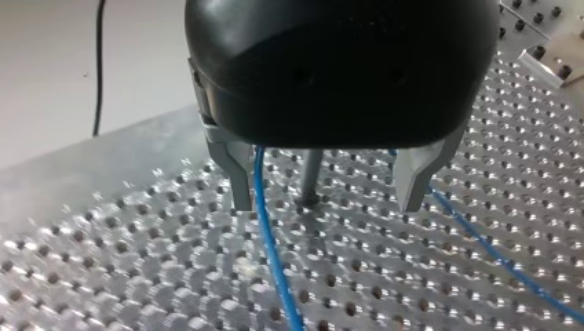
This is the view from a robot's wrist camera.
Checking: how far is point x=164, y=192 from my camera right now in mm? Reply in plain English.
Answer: The camera is separated from point x=164, y=192 by 279 mm.
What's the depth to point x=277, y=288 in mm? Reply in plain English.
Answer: The camera sees point x=277, y=288 at a depth of 249 mm.
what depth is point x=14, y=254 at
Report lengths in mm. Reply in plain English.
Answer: Looking through the camera, point x=14, y=254 is about 247 mm away.
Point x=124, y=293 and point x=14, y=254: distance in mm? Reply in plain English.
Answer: A string stretched from point x=124, y=293 to point x=14, y=254 would measure 71 mm.
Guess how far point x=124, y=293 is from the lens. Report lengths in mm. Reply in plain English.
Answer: The estimated depth of point x=124, y=293 from the camera is 240 mm.
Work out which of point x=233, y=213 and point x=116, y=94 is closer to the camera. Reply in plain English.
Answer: Comparing point x=233, y=213 with point x=116, y=94, the nearer to the camera is point x=233, y=213.
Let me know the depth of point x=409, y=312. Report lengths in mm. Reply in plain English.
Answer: From the viewpoint of this photo, point x=409, y=312 is 248 mm away.
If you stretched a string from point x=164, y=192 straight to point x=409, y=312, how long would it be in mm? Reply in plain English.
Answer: distance from point x=164, y=192 to point x=409, y=312 is roughly 173 mm
